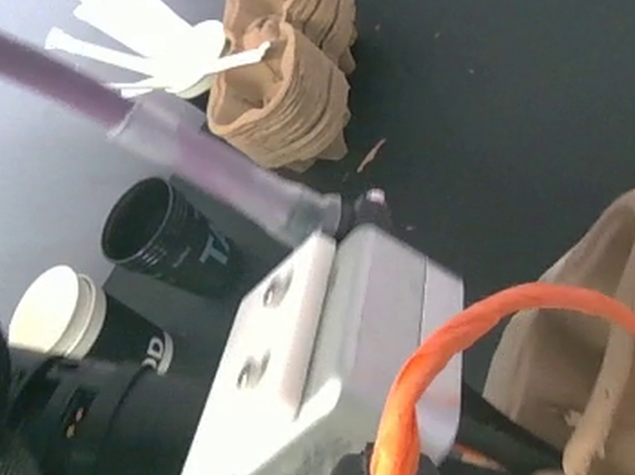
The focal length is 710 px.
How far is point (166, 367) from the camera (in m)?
0.68
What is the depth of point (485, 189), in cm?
57.7
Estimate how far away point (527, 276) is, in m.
0.52
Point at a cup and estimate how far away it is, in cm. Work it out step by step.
Location: (68, 318)
Opposite edges: (20, 301), (169, 334)
Apparent size = √((169 - 20)² + (334 - 301)²) = 153 px
Physical size ≈ 13.7 cm
Depth = focal length × physical size / apparent size = 710 × 13.7 / 153 = 63.6 cm
